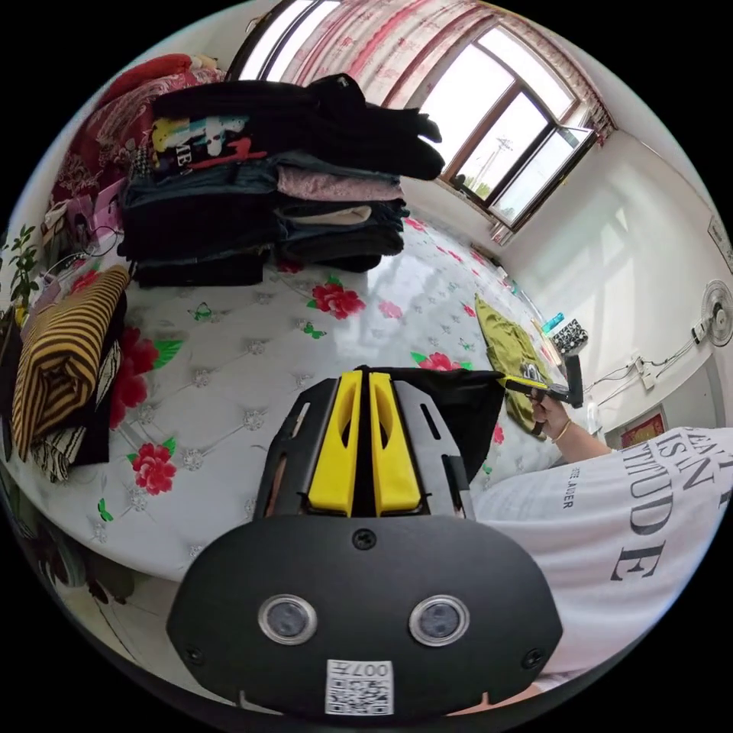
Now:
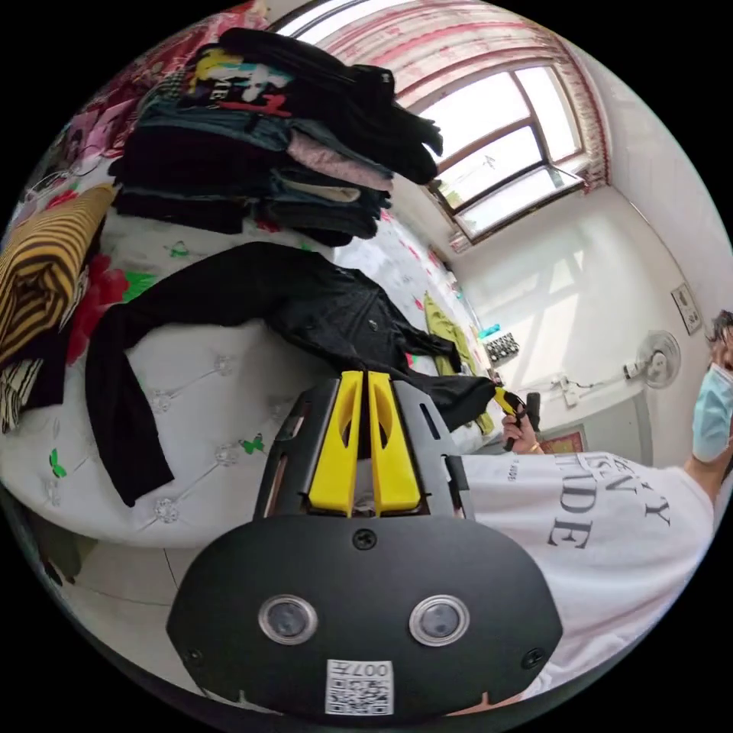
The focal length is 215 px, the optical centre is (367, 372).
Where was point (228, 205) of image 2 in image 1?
[244, 257]
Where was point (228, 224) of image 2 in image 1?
[248, 276]
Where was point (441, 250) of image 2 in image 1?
[485, 246]
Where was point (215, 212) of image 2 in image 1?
[232, 267]
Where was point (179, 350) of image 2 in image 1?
[211, 408]
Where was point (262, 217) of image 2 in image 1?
[282, 260]
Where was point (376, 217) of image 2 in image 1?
[399, 229]
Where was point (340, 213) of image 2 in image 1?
[358, 235]
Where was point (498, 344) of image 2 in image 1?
[565, 335]
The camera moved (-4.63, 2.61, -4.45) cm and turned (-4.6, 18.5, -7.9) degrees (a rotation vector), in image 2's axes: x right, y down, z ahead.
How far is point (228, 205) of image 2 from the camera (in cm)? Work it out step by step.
Match in image 1: (244, 257)
Lens distortion: too large to triangulate
Estimated depth ≈ 30.2 cm
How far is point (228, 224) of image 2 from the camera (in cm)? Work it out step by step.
Match in image 1: (248, 276)
Lens distortion: too large to triangulate
Estimated depth ≈ 31.6 cm
